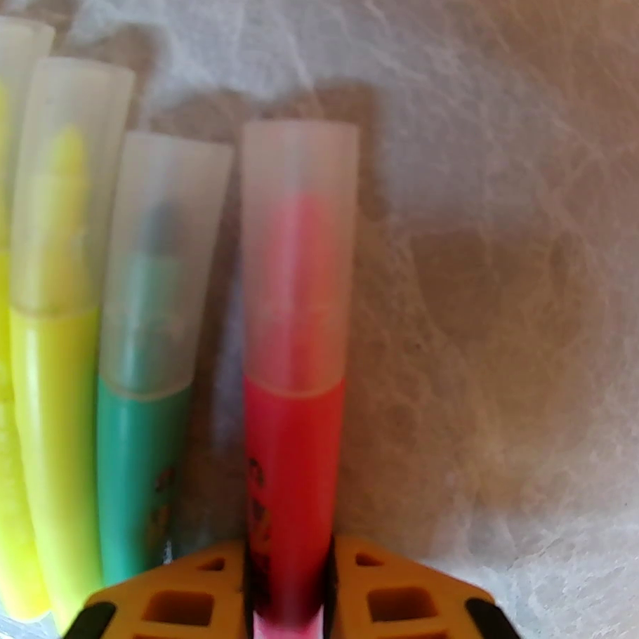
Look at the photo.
Prompt: If the photo is flipped horizontally, on which side of the pen cap at pixel column 78, row 103 would the translucent cap at pixel column 299, row 173 appear: right or left?
Response: left

Prompt: If each half of the frame held a separate inventory, which half's inventory, left or right, would be missing the pen cap at pixel column 78, row 103?
Response: right

